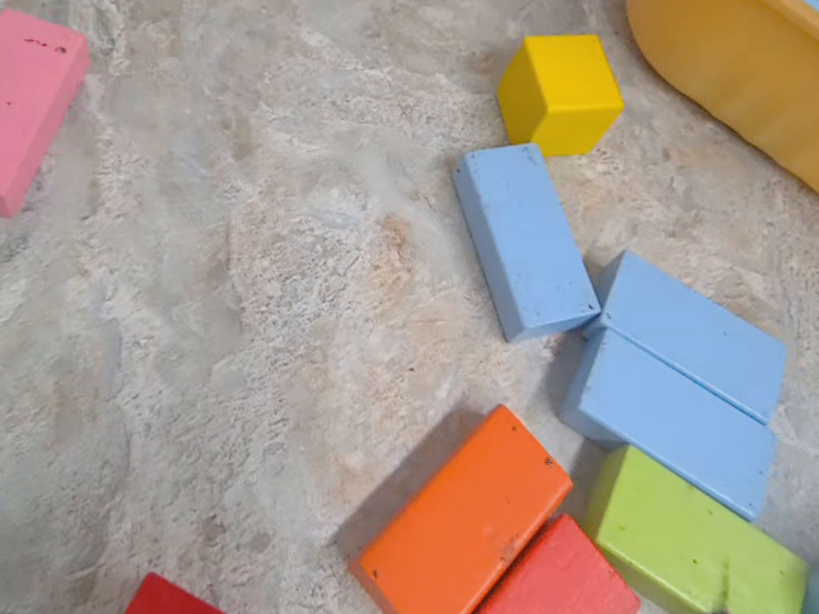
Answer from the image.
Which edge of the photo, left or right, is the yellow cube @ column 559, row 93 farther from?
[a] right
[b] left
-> b
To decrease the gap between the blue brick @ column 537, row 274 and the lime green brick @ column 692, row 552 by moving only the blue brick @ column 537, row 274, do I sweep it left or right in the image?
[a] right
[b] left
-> a
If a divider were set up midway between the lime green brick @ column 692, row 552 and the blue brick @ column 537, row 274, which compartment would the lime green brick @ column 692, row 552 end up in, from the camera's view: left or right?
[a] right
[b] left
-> a
